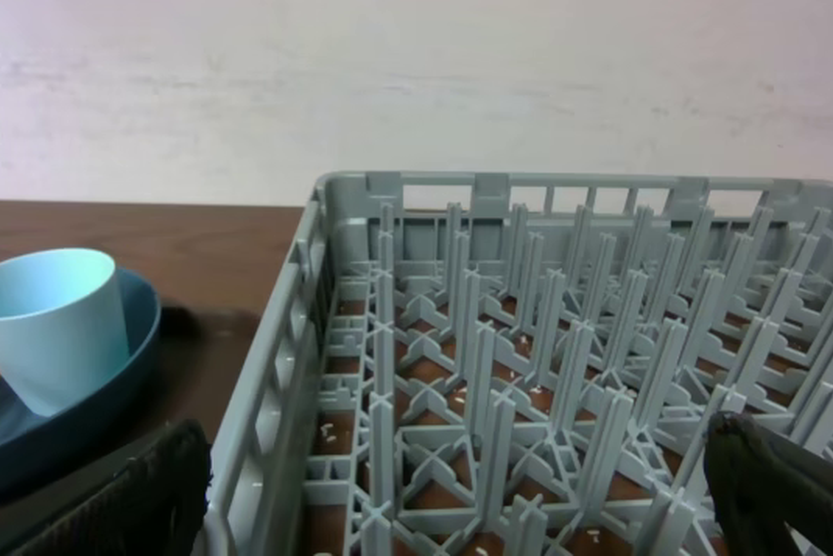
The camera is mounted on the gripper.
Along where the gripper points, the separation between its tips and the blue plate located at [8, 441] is 4.2 in.
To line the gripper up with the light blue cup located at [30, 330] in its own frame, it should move 8.6 in to the left and 2.5 in down.
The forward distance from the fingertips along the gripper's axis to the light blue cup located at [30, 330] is 6.0 in.
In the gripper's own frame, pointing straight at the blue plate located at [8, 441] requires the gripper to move down.
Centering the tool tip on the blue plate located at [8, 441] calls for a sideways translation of 8.1 in to the left.
